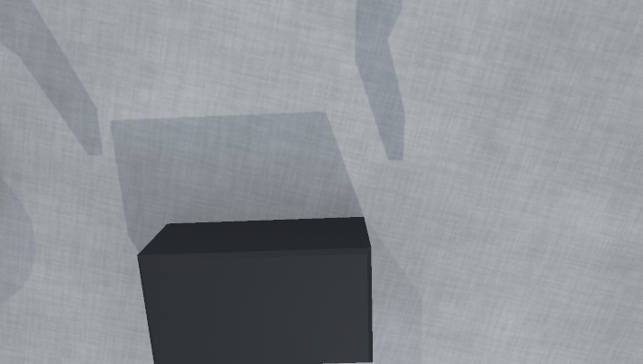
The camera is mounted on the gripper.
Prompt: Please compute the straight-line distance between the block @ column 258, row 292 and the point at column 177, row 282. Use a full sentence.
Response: The real-world distance between the block @ column 258, row 292 and the point at column 177, row 282 is approximately 0.025 m.

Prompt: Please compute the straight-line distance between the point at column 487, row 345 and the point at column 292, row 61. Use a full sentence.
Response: The real-world distance between the point at column 487, row 345 and the point at column 292, row 61 is approximately 0.132 m.

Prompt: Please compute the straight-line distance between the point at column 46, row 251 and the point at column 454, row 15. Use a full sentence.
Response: The real-world distance between the point at column 46, row 251 and the point at column 454, row 15 is approximately 0.170 m.

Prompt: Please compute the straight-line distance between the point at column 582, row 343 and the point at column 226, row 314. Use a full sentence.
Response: The real-world distance between the point at column 582, row 343 and the point at column 226, row 314 is approximately 0.140 m.

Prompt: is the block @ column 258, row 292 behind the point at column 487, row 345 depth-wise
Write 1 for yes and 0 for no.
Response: 0

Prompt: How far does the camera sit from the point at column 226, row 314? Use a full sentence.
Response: The camera sees the point at column 226, row 314 at a depth of 0.147 m.

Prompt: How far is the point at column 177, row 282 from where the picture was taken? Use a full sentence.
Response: Along the camera's viewing axis, the point at column 177, row 282 is 0.144 m out.

